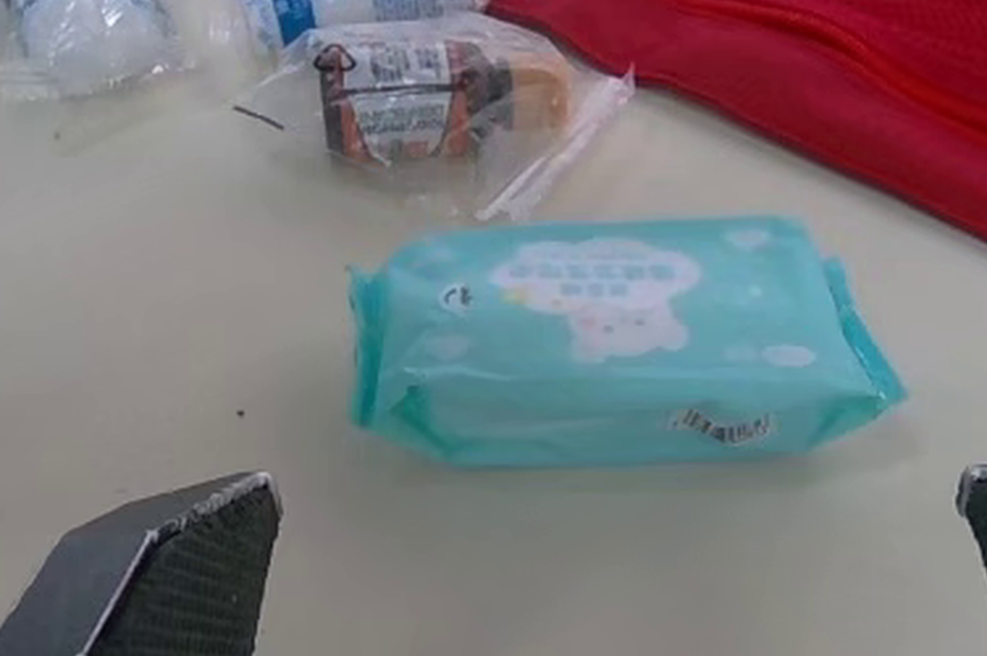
Give me the width of the teal packet at (662, 339), please. Tell me briefly.
About 2.0 inches across.

From this vantage point, how far off is the teal packet at (662, 339)? Tell me briefly.
Roughly 7.5 inches.

Please, the length of the teal packet at (662, 339)? Answer in a sentence.
It's 3.9 inches long.

